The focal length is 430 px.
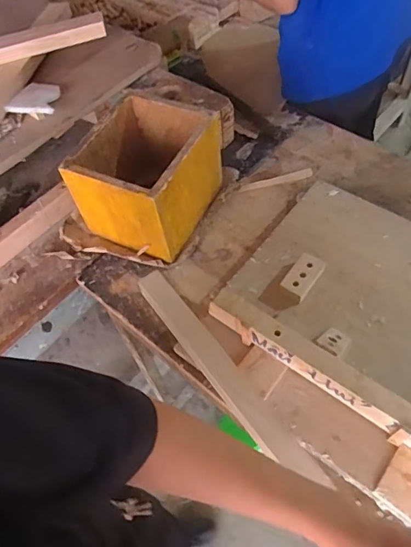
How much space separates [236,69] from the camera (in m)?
1.11

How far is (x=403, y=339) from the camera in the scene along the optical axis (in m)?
0.64

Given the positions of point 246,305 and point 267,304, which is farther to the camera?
point 267,304

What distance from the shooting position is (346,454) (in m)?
0.55

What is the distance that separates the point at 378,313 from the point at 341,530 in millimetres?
392

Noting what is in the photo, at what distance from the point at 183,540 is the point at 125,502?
40.8cm

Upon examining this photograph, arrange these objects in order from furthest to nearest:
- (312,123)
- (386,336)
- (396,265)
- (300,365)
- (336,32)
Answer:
(312,123) > (336,32) > (396,265) > (386,336) > (300,365)

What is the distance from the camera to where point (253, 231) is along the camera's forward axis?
0.81m

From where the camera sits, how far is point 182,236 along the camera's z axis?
30.26 inches

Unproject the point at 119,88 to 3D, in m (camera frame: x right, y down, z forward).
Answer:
(-0.180, -0.390, 0.915)

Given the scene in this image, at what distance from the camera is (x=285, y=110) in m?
1.01

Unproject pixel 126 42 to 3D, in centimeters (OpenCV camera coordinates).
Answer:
(-18.1, -53.0, 99.4)

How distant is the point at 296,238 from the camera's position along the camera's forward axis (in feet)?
2.45

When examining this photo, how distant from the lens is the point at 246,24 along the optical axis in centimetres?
127.0

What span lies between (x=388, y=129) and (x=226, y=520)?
6.132 ft

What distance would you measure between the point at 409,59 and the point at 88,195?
2.02 meters

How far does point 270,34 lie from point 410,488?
123.5 cm

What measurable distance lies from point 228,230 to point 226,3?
2.647 ft

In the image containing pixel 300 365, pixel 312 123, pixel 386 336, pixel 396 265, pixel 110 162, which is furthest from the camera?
pixel 312 123

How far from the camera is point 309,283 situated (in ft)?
2.20

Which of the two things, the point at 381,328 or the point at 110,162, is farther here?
the point at 110,162

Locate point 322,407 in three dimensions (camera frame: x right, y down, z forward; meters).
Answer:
(0.158, 0.182, 0.588)

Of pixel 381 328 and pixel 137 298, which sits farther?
pixel 137 298
